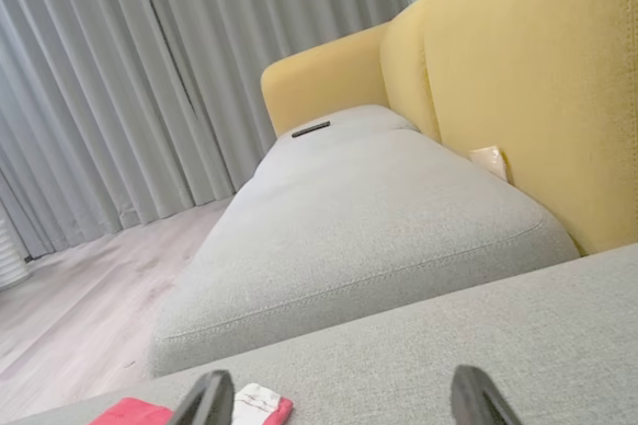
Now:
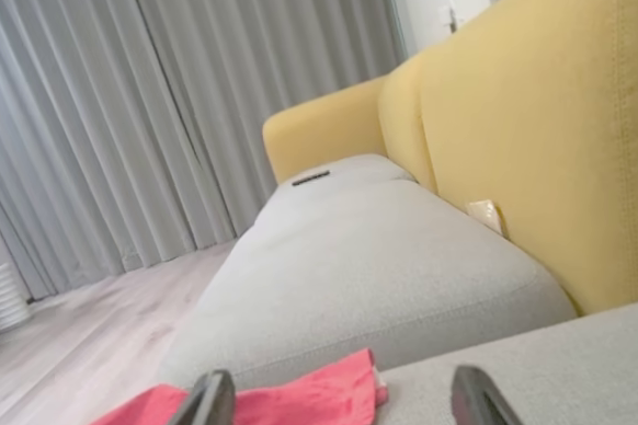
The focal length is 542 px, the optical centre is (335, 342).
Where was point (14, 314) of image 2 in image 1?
[13, 272]
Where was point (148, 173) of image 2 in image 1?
[144, 127]
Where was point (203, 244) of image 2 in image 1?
[201, 201]
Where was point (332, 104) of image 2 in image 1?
[333, 52]
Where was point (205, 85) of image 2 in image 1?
[201, 34]
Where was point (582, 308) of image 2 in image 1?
[586, 249]
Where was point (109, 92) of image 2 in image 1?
[101, 41]
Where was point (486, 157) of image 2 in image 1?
[491, 100]
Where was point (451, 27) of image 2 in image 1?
out of view
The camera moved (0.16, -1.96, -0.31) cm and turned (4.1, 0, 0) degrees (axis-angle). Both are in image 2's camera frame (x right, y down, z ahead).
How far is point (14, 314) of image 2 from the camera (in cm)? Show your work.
In image 1: (13, 272)
Lens distortion: small
Corrected for the turn = (13, 272) rotated by (-4.1, 0, 0) degrees = (15, 311)
Shift in y = 311 − 314 = -3 px, too small to triangulate
Depth by eye ≈ 318.8 cm
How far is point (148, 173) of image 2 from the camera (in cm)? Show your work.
In image 1: (144, 127)
Lens distortion: small
Corrected for the turn = (144, 127) rotated by (-4.1, 0, 0) degrees = (149, 171)
Shift in y = 171 − 173 = -2 px, too small to triangulate
Depth by eye ≈ 363.4 cm
